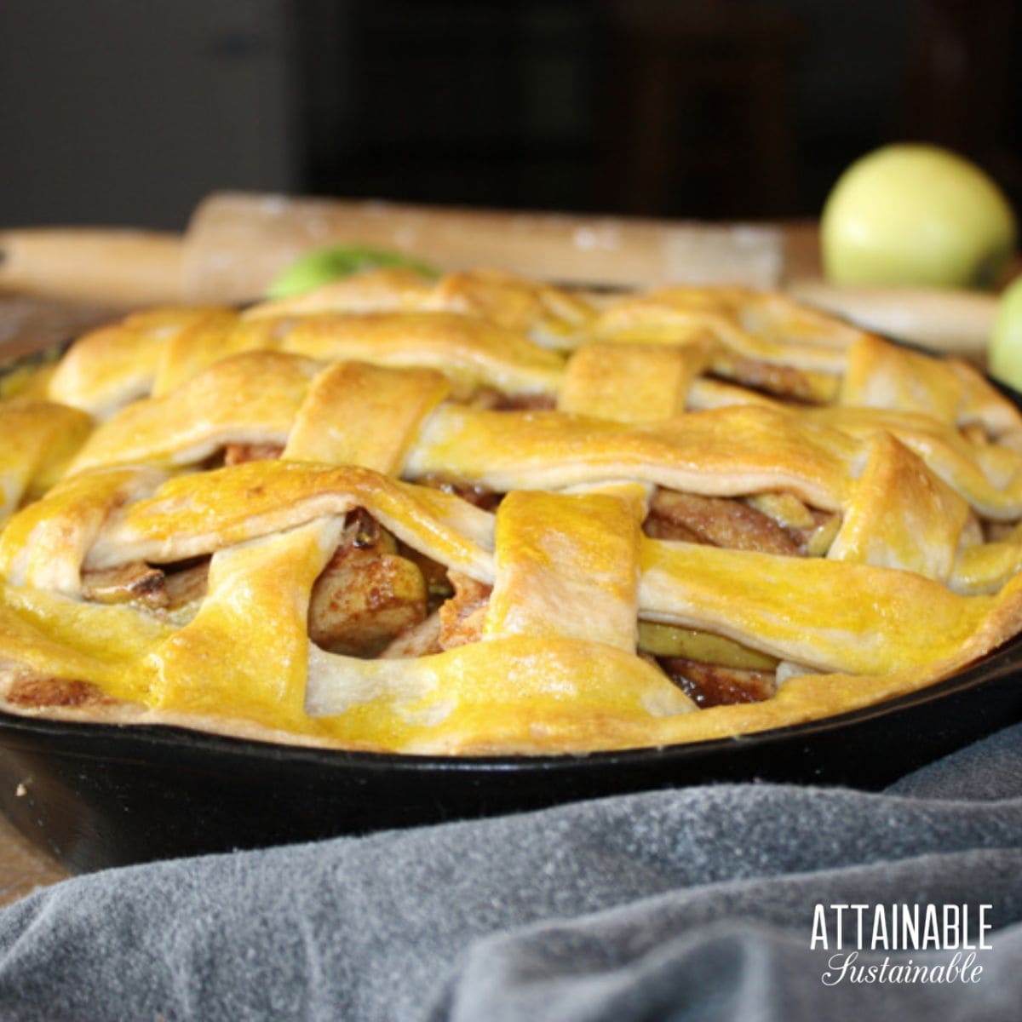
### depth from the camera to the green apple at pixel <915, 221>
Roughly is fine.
about 91 cm

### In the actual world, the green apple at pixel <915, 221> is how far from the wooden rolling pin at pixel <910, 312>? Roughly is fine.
about 8 cm

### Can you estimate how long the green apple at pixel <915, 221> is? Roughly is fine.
about 8 cm

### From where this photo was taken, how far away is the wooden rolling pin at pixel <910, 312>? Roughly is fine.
about 85 cm

